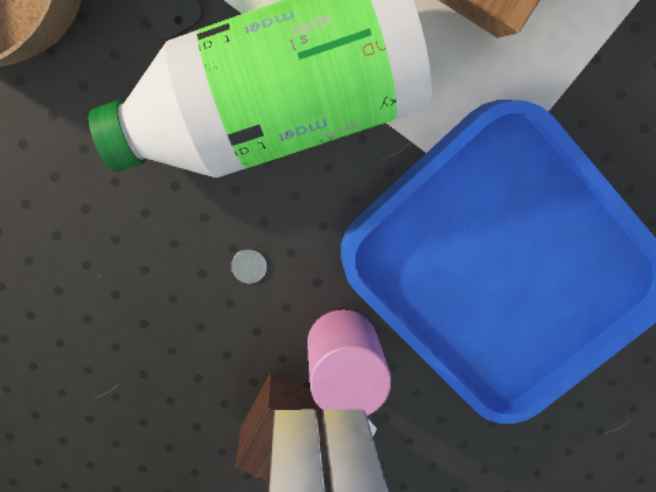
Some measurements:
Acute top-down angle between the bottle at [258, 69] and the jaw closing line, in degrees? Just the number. 19
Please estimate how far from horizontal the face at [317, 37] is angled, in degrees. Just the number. 20
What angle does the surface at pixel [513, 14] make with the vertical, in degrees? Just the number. 90
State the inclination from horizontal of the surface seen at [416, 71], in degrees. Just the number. 25
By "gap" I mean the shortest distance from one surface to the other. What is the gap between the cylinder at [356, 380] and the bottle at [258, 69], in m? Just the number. 0.093
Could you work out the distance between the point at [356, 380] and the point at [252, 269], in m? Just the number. 0.081
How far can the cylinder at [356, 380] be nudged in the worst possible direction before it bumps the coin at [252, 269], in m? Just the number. 0.039
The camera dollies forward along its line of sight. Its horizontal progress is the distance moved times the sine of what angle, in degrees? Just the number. 16
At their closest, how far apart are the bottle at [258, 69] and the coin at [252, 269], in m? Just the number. 0.050
